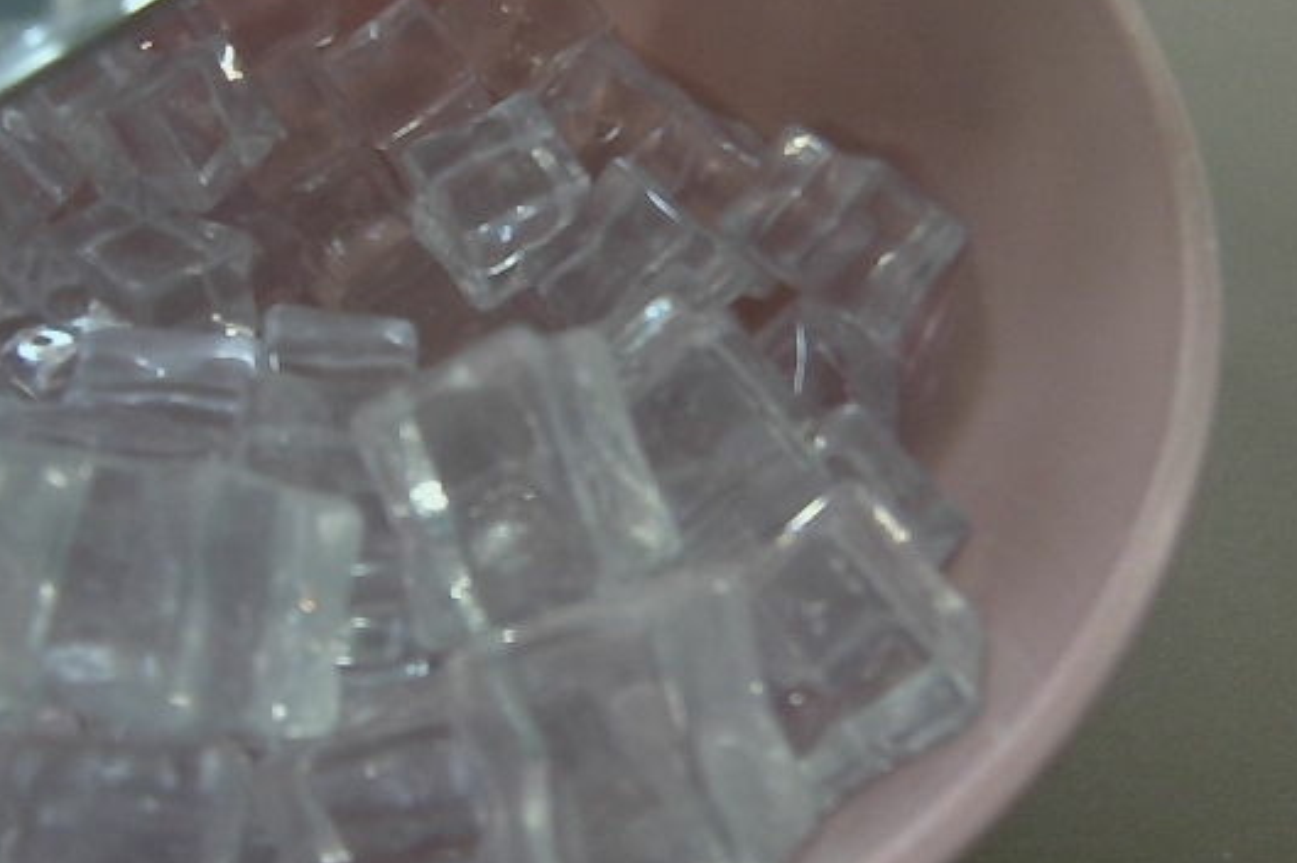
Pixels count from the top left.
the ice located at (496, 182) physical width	3.0 centimetres
